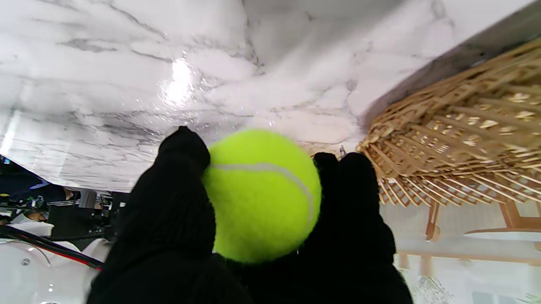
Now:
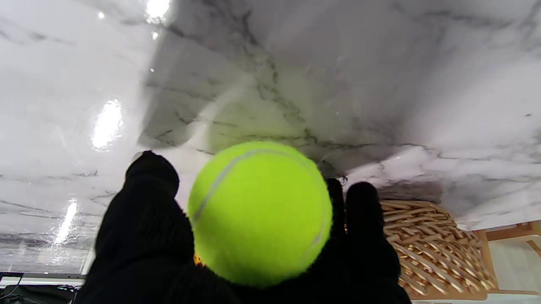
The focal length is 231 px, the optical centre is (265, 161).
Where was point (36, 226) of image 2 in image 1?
[149, 90]
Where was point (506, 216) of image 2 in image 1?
out of view
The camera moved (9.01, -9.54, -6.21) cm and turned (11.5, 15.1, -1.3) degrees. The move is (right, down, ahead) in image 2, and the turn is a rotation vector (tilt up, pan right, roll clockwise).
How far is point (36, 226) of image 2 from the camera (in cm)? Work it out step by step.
Same point in image 1: (149, 90)
Lens distortion: small
Without the rotation = (149, 90) rotated by (-11.5, -15.1, 1.3) degrees = (69, 126)
Parallax in y = 126 - 226 = -100 px
Pixels from centre = 126 - 161 = -35 px
Depth = (focal length · move down - pixels from centre · move ahead) / parallax = (231 · (-9.54) - (-35) · (-6.21)) / (-100) = (-2203.74 - 217.35) / (-100) = -2421.09 / (-100) = 24.2 cm
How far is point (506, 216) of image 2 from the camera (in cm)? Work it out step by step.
Same point in image 1: out of view, so can't triangulate
Estimated depth ≈ 27.6 cm
